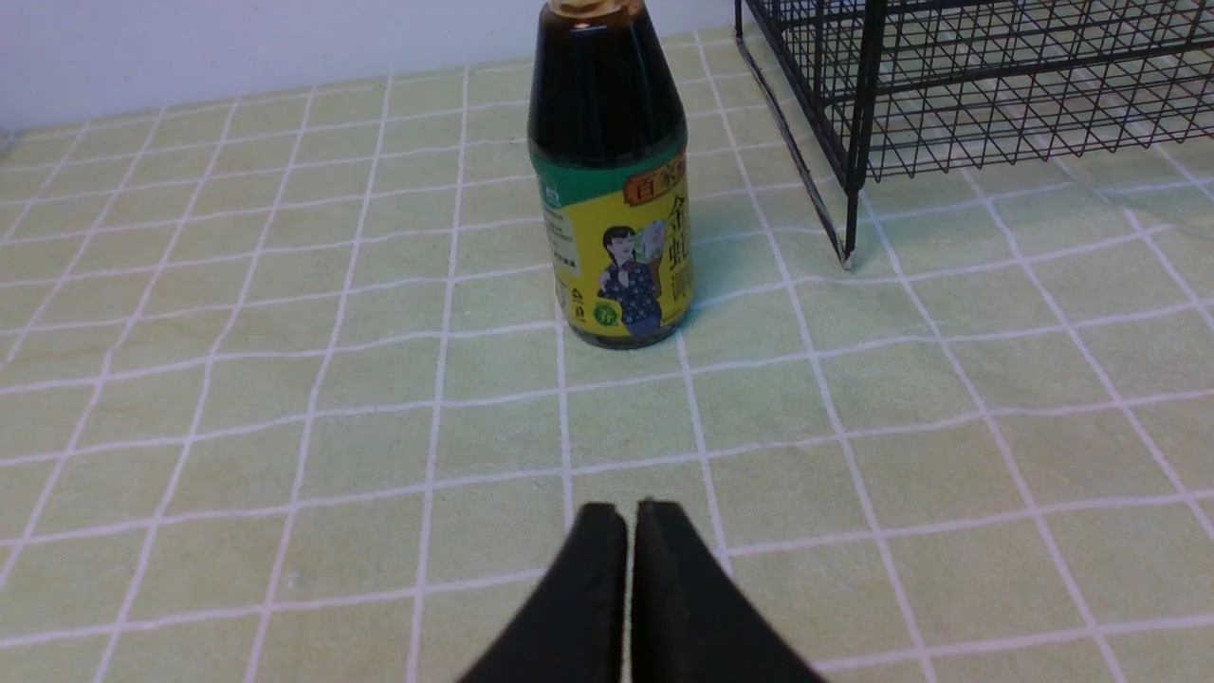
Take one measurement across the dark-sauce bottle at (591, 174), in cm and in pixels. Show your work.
Physical span: about 5.1 cm
Edges: (536, 177), (685, 171)
Apparent span = sqrt((685 - 536)^2 + (177 - 171)^2) = 149 px
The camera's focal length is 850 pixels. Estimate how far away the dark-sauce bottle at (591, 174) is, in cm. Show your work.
Depth = focal length * physical span / apparent span = 850 * 5.1 / 149 = 29.1 cm
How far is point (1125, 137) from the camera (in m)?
0.411
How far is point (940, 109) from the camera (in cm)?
43.5
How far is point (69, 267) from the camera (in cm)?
41.1
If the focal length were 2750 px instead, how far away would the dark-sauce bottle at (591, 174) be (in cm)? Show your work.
Depth = focal length * physical span / apparent span = 2750 * 5.1 / 149 = 94.1 cm
